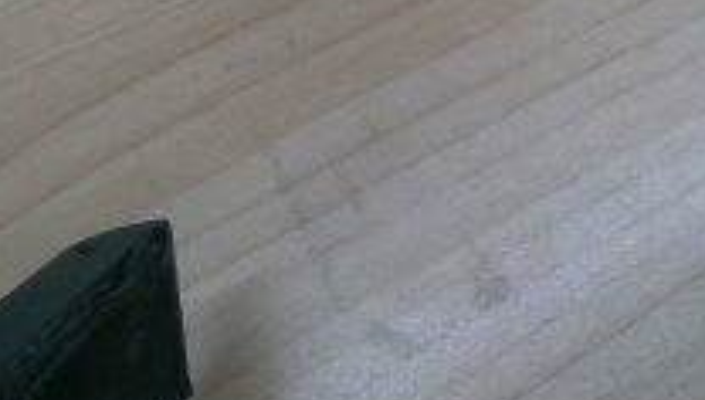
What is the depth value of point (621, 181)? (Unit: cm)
It's about 10.9 cm away.
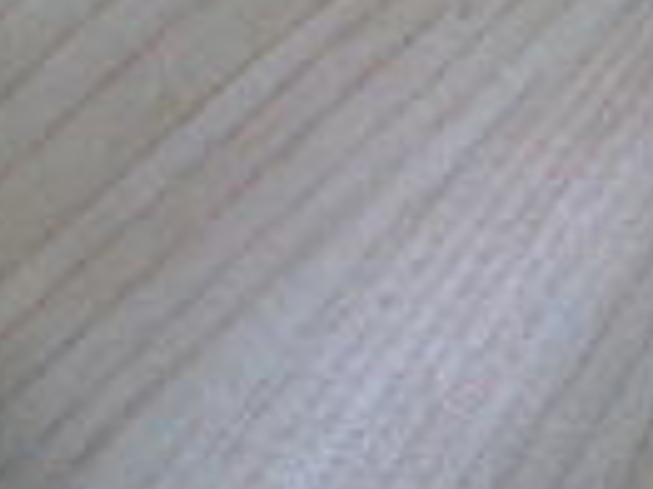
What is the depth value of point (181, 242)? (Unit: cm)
It's about 11.0 cm away.
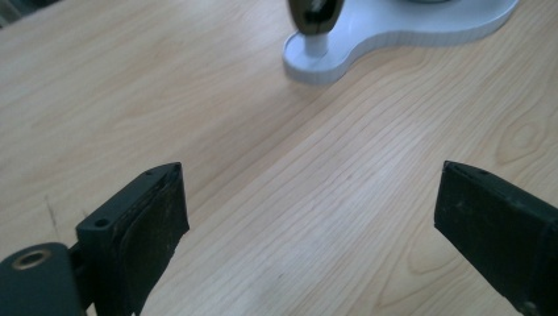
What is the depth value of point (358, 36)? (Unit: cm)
It's about 24.8 cm away.
